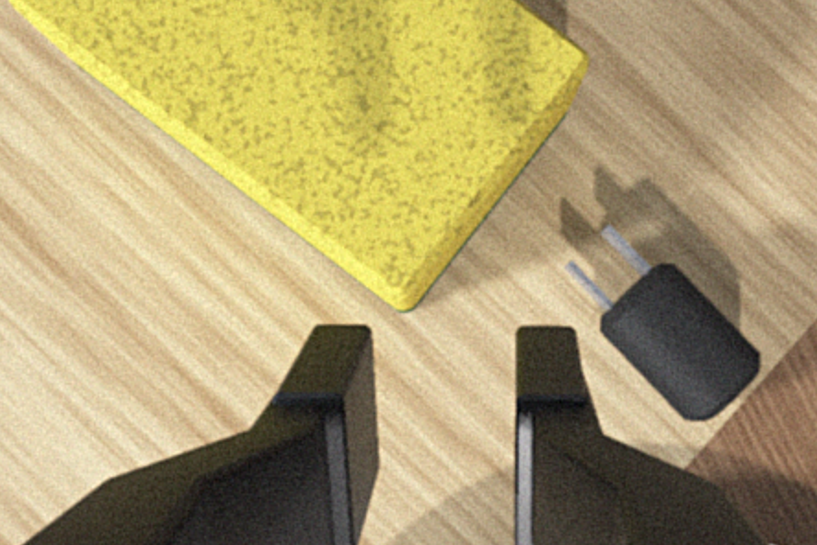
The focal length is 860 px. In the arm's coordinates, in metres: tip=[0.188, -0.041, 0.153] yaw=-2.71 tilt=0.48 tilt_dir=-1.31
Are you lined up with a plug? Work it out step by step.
Plug: at (674, 336)
Spot straight below the gripper: (443, 396)
Offset right in the image ≈ 0.052 m
Offset up in the image ≈ 0.015 m
Image right, in the arm's axes = (cos(yaw), sin(yaw)) = (cos(-2.71), sin(-2.71)) = (-0.908, -0.418)
Image up, in the arm's axes = (-sin(yaw), cos(yaw)) = (0.418, -0.908)
Move = offset right × image right + offset up × image up = 0.052 × (-0.908, -0.418) + 0.015 × (0.418, -0.908) = (-0.041, -0.035) m
Target = tip + move = (0.188, -0.041) + (-0.041, -0.035) = (0.147, -0.076) m
Distance to move = √((-0.041)² + (-0.035)²) = 0.054 m
Lined up (within 0.02 m)? 0.054 ≥ 0.02, so no
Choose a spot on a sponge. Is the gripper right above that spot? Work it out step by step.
Sponge: at (310, 50)
Spot straight below the gripper: (443, 396)
Offset right in the image ≈ -0.030 m
Offset up in the image ≈ 0.074 m
Image right, in the arm's axes = (cos(yaw), sin(yaw)) = (cos(-2.71), sin(-2.71)) = (-0.908, -0.418)
Image up, in the arm's axes = (-sin(yaw), cos(yaw)) = (0.418, -0.908)
Move = offset right × image right + offset up × image up = -0.030 × (-0.908, -0.418) + 0.074 × (0.418, -0.908) = (0.058, -0.055) m
Target = tip + move = (0.188, -0.041) + (0.058, -0.055) = (0.246, -0.096) m
Distance to move = √(0.058² + (-0.055)²) = 0.080 m
Lined up (within 0.02 m)? 0.080 ≥ 0.02, so no
